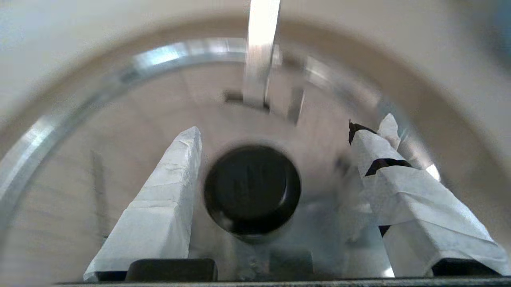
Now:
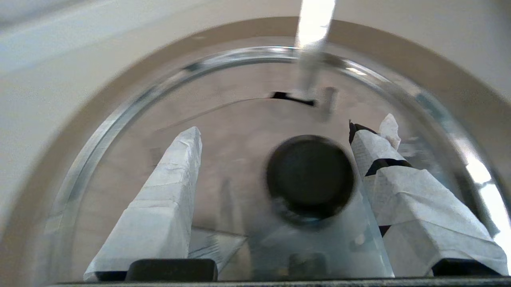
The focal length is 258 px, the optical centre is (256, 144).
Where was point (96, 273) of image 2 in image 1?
on the gripper
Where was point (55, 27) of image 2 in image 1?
out of view
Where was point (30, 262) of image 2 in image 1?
out of view
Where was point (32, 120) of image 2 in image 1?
out of view
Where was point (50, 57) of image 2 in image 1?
out of view
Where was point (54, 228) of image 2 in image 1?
out of view
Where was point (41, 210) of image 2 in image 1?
out of view
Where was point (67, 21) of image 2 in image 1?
out of view
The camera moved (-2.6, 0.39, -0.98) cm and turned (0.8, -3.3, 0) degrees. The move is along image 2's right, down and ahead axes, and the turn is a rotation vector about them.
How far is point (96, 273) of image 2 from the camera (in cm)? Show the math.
In image 1: it moves with the camera, so can't triangulate
Estimated depth ≈ 5.9 cm
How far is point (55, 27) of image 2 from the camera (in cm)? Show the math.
In image 1: out of view, so can't triangulate
Estimated depth ≈ 20.4 cm
